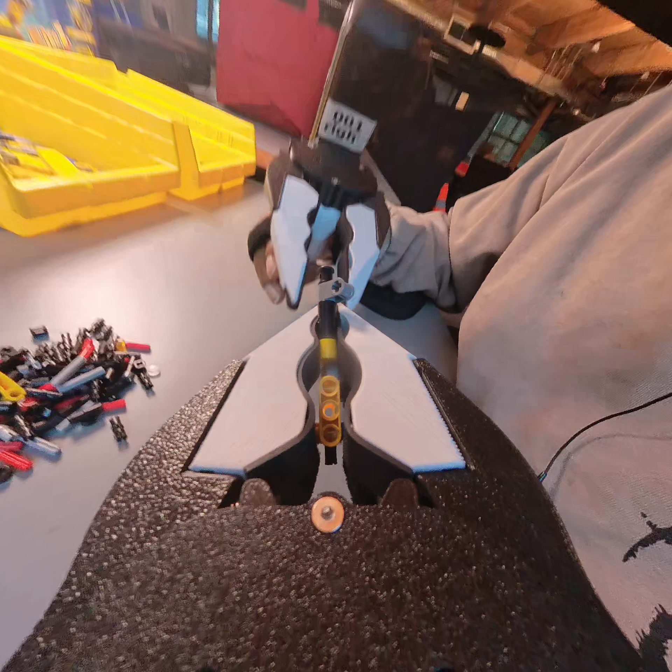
Query: Could you estimate how far the point at (640,603) is from the camera (mm)?
Result: 149 mm
Query: Could you estimate how far the point at (484,80) is from the camera (mm)?
Result: 4873 mm
Query: Could you estimate how far the point at (620,18) is from the camera (mm)?
Result: 3501 mm
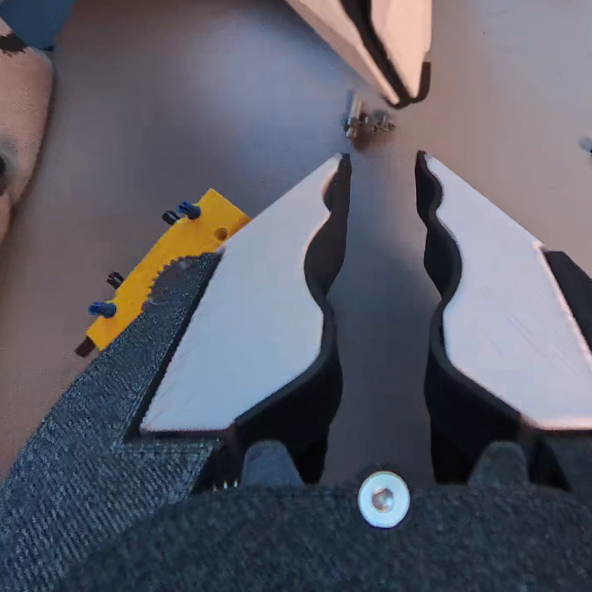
Query: Could you estimate how far the point at (199,194) is from the camera (mm)?
Result: 218 mm
Query: Could you estimate how far the point at (502,217) is from the camera (mm)?
Result: 96 mm
Query: Could you estimate how far the point at (178,49) is from the camera (mm)?
Result: 250 mm
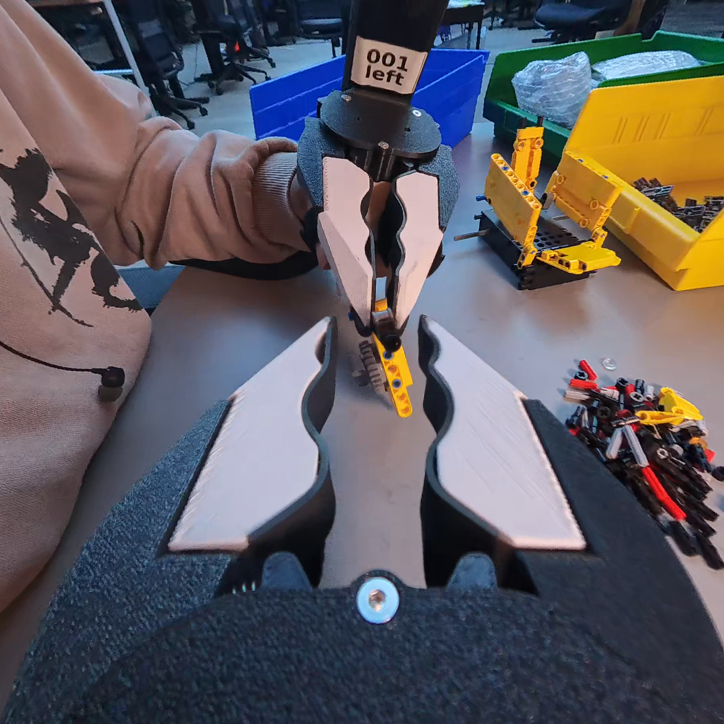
Query: Could you estimate how far the point at (291,473) is from the camera (mm)?
Result: 76 mm
Query: Could you estimate how far the point at (550,334) is from the camera (mm)?
Result: 275 mm
Query: Could you estimate how far the point at (4,631) is from the camera (mm)?
Result: 181 mm
